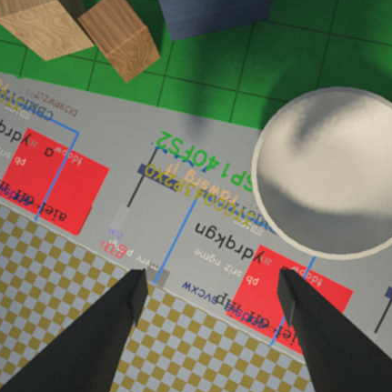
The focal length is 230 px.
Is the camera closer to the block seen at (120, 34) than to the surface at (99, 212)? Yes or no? yes
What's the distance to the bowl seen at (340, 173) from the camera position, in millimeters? 152
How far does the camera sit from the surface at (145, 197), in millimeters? 175
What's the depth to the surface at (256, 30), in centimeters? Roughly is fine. 17
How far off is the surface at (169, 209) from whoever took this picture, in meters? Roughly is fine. 0.17
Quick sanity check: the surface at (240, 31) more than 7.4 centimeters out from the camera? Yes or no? yes
